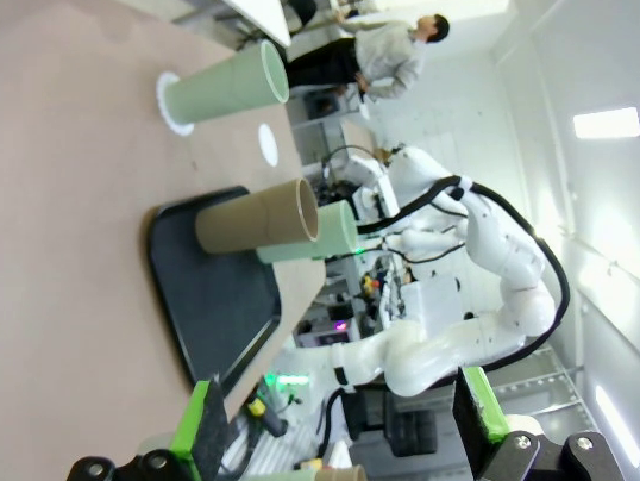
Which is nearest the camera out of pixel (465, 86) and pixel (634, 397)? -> pixel (634, 397)
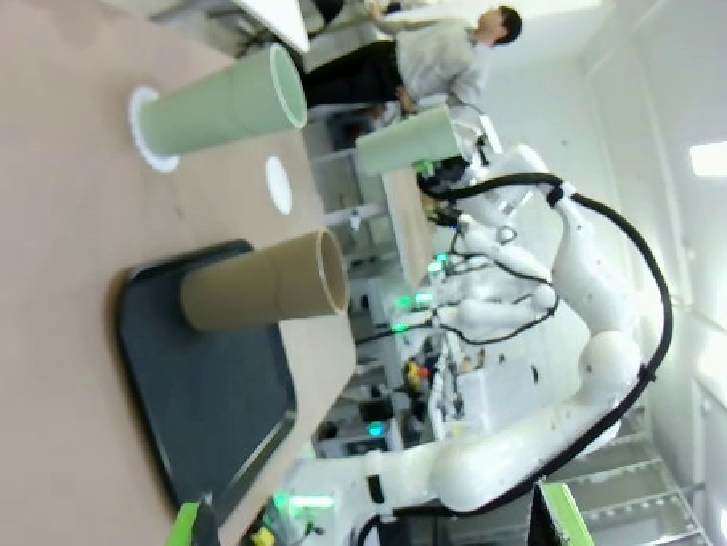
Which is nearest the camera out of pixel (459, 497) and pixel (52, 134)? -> pixel (52, 134)
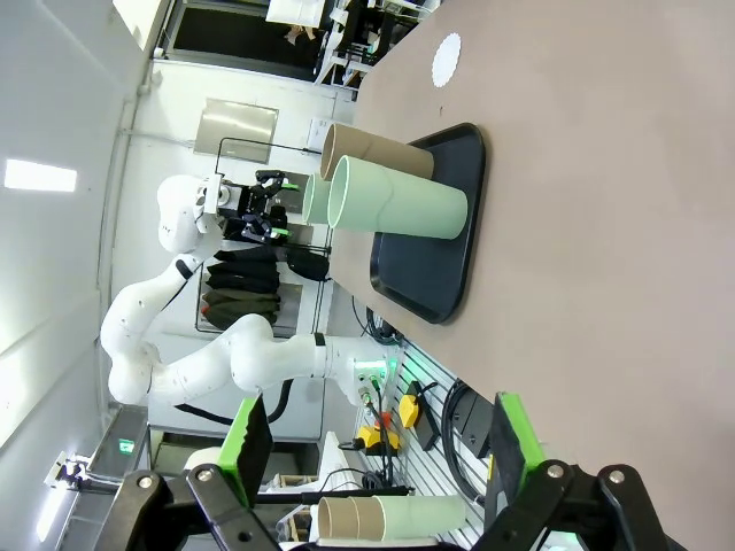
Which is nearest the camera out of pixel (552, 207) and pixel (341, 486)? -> pixel (552, 207)
